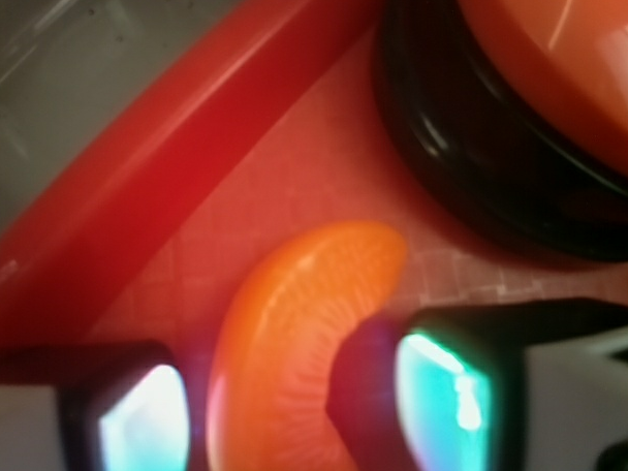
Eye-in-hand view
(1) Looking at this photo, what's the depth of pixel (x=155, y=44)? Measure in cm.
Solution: 13.1 cm.
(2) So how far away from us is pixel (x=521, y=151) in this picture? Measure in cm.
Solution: 5.6 cm.
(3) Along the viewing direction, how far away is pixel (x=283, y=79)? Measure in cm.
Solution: 7.0 cm.
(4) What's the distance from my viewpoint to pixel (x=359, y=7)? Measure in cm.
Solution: 7.5 cm.
